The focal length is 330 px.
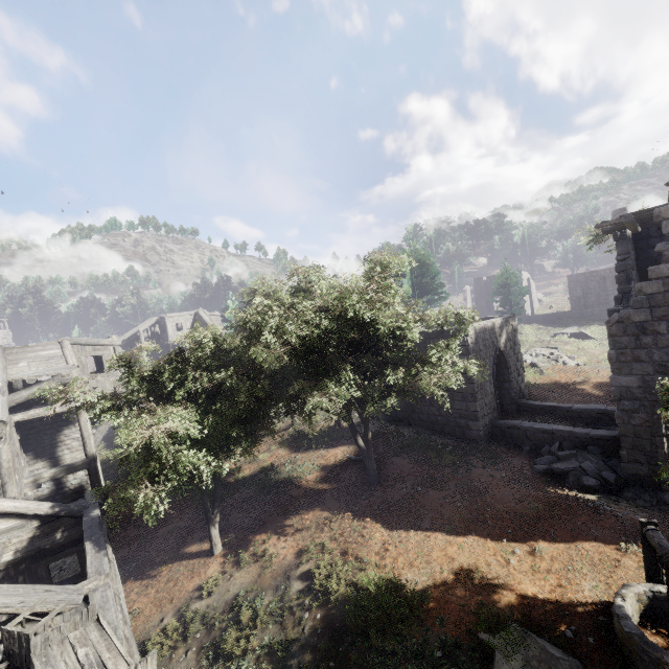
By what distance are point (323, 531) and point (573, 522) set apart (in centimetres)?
728

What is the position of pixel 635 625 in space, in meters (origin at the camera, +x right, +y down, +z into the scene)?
(5.38, 5.21, 5.99)

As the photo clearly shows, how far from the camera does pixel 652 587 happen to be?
671 centimetres

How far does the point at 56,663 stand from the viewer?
5.11 m

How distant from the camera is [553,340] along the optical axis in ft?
104

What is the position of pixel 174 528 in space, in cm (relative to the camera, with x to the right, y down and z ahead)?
(-681, 822, 1419)

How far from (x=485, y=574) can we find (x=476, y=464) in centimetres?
508

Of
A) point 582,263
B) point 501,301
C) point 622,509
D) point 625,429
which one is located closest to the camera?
point 622,509

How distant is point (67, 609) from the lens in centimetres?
655

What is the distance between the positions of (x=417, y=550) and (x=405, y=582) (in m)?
1.00

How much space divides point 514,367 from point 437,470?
8.44 meters

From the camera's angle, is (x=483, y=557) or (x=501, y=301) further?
(x=501, y=301)

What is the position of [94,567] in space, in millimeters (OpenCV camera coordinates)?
(-5455, 5288, 7605)

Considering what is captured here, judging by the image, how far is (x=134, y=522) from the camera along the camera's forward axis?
15742 millimetres

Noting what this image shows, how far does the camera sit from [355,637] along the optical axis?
741 centimetres

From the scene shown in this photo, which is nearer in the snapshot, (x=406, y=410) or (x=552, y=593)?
(x=552, y=593)

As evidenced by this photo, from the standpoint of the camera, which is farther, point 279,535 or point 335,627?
point 279,535

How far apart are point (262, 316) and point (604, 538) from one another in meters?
11.0

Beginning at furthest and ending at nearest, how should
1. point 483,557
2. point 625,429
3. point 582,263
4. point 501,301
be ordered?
1. point 582,263
2. point 501,301
3. point 625,429
4. point 483,557

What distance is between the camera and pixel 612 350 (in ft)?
35.9

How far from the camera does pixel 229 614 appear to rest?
29.3 ft

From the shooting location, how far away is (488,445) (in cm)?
1439

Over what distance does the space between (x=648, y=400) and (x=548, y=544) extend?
5676 millimetres
